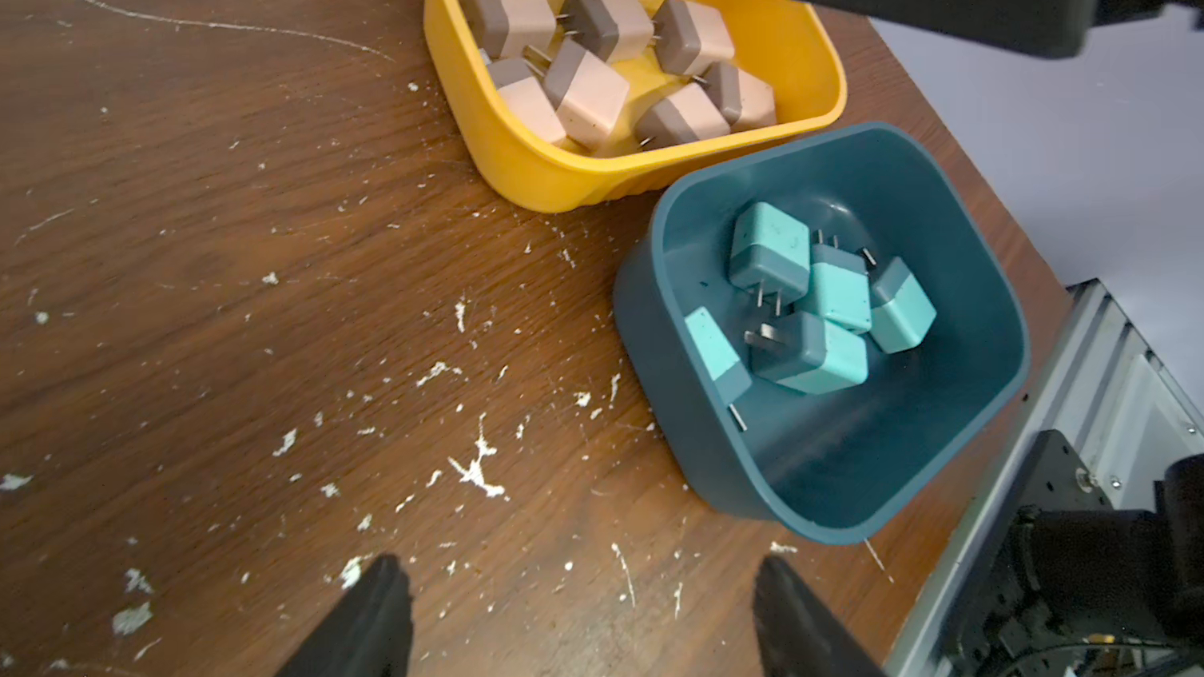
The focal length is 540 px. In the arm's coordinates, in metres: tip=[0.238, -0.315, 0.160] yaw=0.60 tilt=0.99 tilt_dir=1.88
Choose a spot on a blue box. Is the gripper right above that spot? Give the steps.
Blue box: at (676, 446)
Spot straight below the gripper: (429, 557)
Offset right in the image ≈ 0.108 m
Offset up in the image ≈ 0.043 m
Image right, in the arm's axes = (cos(yaw), sin(yaw)) = (cos(0.60), sin(0.60)) = (0.825, 0.565)
Image up, in the arm's axes = (-sin(yaw), cos(yaw)) = (-0.565, 0.825)
Move = offset right × image right + offset up × image up = 0.108 × (0.825, 0.565) + 0.043 × (-0.565, 0.825) = (0.065, 0.096) m
New position = tip + move = (0.238, -0.315) + (0.065, 0.096) = (0.303, -0.219) m
Distance to move = √(0.065² + 0.096²) = 0.116 m
Lined up (within 0.02 m)? 0.116 ≥ 0.02, so no
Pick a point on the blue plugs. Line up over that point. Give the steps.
Blue plugs: at (812, 356)
Spot straight below the gripper: (429, 557)
Offset right in the image ≈ 0.172 m
Offset up in the image ≈ 0.083 m
Image right, in the arm's axes = (cos(yaw), sin(yaw)) = (cos(0.60), sin(0.60)) = (0.825, 0.565)
Image up, in the arm's axes = (-sin(yaw), cos(yaw)) = (-0.565, 0.825)
Move = offset right × image right + offset up × image up = 0.172 × (0.825, 0.565) + 0.083 × (-0.565, 0.825) = (0.095, 0.166) m
New position = tip + move = (0.238, -0.315) + (0.095, 0.166) = (0.333, -0.149) m
Distance to move = √(0.095² + 0.166²) = 0.191 m
Lined up before moving (within 0.02 m)? 0.191 ≥ 0.02, so no
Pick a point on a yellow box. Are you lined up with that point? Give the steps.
Yellow box: at (528, 169)
Spot straight below the gripper: (429, 557)
Offset right in the image ≈ 0.020 m
Offset up in the image ≈ 0.148 m
Image right, in the arm's axes = (cos(yaw), sin(yaw)) = (cos(0.60), sin(0.60)) = (0.825, 0.565)
Image up, in the arm's axes = (-sin(yaw), cos(yaw)) = (-0.565, 0.825)
Move = offset right × image right + offset up × image up = 0.020 × (0.825, 0.565) + 0.148 × (-0.565, 0.825) = (-0.067, 0.133) m
New position = tip + move = (0.238, -0.315) + (-0.067, 0.133) = (0.171, -0.182) m
Distance to move = √((-0.067)² + 0.133²) = 0.149 m
Lined up (within 0.02 m)? 0.149 ≥ 0.02, so no
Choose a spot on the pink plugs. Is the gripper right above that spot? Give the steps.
Pink plugs: at (587, 106)
Spot straight below the gripper: (429, 557)
Offset right in the image ≈ 0.055 m
Offset up in the image ≈ 0.203 m
Image right, in the arm's axes = (cos(yaw), sin(yaw)) = (cos(0.60), sin(0.60)) = (0.825, 0.565)
Image up, in the arm's axes = (-sin(yaw), cos(yaw)) = (-0.565, 0.825)
Move = offset right × image right + offset up × image up = 0.055 × (0.825, 0.565) + 0.203 × (-0.565, 0.825) = (-0.069, 0.199) m
New position = tip + move = (0.238, -0.315) + (-0.069, 0.199) = (0.169, -0.116) m
Distance to move = √((-0.069)² + 0.199²) = 0.211 m
Lined up (within 0.02 m)? 0.211 ≥ 0.02, so no
